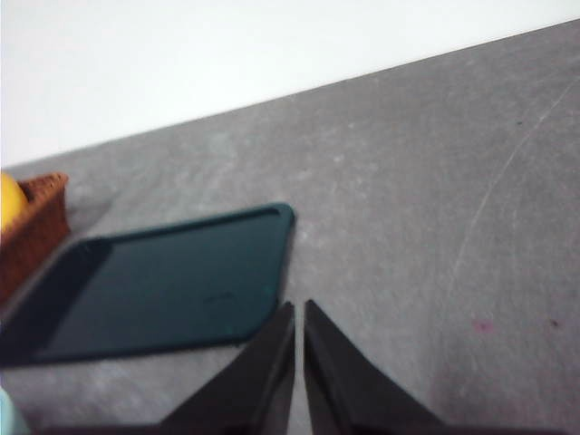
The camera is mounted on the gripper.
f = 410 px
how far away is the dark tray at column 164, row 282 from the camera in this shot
36 cm
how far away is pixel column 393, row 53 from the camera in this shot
65 cm
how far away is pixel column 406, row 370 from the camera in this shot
23 cm
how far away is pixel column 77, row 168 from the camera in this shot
72 cm
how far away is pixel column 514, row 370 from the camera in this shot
21 cm
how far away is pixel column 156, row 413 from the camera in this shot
26 cm
